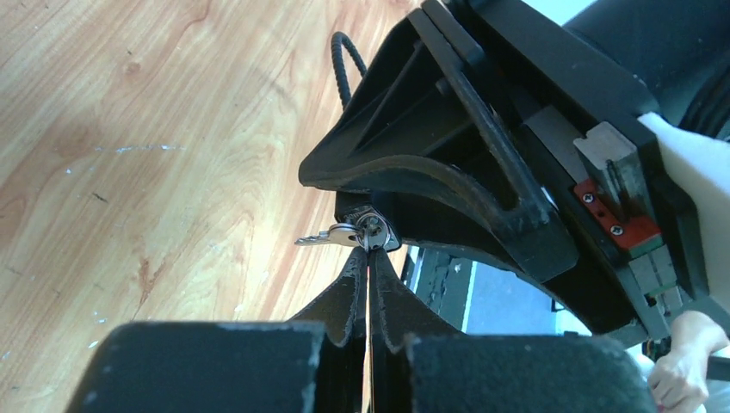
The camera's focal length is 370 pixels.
camera depth of the spot at pixel x=287, y=48:
27.7 centimeters
depth of the spot at pixel x=511, y=58:
9.8 centimeters
Euclidean the spot at pixel x=67, y=64–the spot at pixel x=52, y=38:
1.2 centimeters
the spot at pixel x=583, y=371 distance from the spot at pixel x=239, y=79:
25.8 centimeters
farther from camera (the spot at pixel x=583, y=371 vs the spot at pixel x=239, y=79):
the spot at pixel x=239, y=79
the spot at pixel x=642, y=201 depth estimate:
7.0 centimeters
